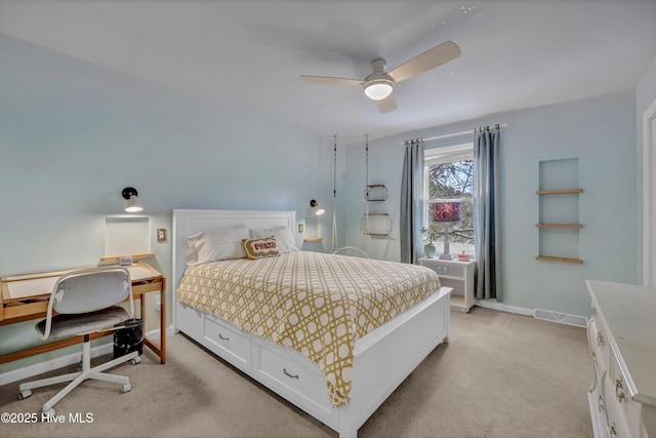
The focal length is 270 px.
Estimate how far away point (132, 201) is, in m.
2.41
